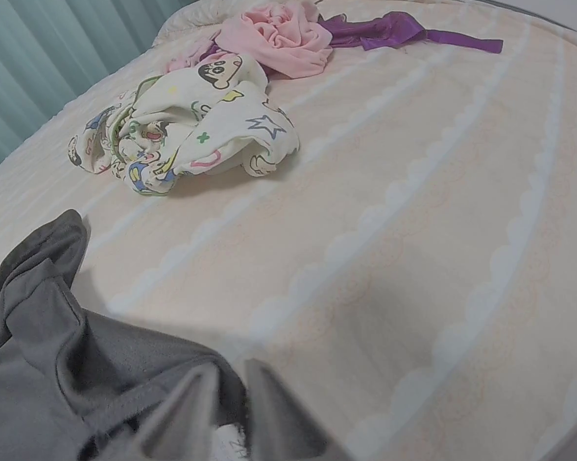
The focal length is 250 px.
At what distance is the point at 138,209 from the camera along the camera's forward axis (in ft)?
0.671

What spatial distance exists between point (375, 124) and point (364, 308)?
0.162 metres

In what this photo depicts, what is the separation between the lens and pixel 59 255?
172 mm

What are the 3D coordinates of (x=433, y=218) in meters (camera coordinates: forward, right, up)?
(0.153, 0.091, 0.007)

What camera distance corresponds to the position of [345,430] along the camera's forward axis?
9.7 centimetres

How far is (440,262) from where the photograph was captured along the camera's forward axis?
0.137 meters

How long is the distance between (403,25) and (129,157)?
418 millimetres

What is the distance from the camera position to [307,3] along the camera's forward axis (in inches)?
12.21

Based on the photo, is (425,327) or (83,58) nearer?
(425,327)

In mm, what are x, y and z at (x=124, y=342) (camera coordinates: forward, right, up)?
(104, -81, -58)

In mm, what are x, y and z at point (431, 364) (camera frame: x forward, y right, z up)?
(108, 70, -61)

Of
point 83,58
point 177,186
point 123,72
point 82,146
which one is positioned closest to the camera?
point 177,186

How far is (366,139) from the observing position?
207 millimetres

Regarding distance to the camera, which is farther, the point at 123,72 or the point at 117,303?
the point at 123,72

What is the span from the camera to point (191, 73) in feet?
0.679

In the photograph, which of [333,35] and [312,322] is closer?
[312,322]

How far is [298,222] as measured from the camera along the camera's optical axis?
0.551ft

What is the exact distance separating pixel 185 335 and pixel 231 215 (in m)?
0.090

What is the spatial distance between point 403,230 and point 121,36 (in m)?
1.567

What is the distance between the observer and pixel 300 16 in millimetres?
275

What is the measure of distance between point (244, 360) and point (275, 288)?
0.043 metres

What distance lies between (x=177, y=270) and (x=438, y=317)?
6.19 inches

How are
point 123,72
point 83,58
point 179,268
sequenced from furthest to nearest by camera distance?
point 83,58 > point 123,72 > point 179,268
